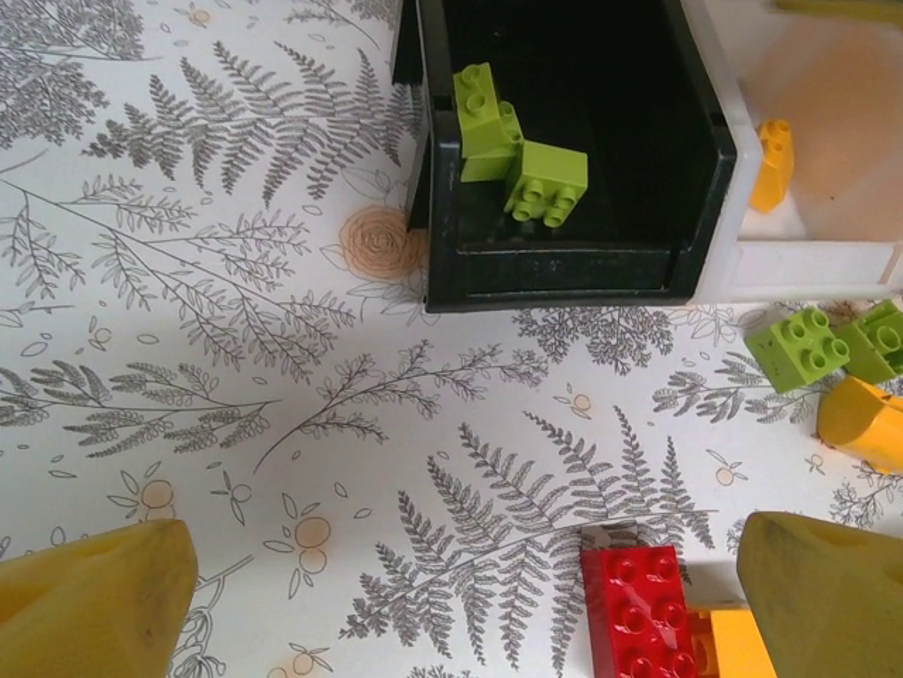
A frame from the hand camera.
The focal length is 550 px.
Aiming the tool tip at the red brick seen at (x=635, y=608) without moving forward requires 0.063m to the right and 0.101m down.
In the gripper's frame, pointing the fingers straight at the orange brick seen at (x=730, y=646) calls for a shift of 0.094m to the right and 0.108m down.
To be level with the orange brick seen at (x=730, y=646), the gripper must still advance 0.056m.
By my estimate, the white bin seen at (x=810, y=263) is 0.251m from the camera.
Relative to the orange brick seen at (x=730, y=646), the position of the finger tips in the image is higher.
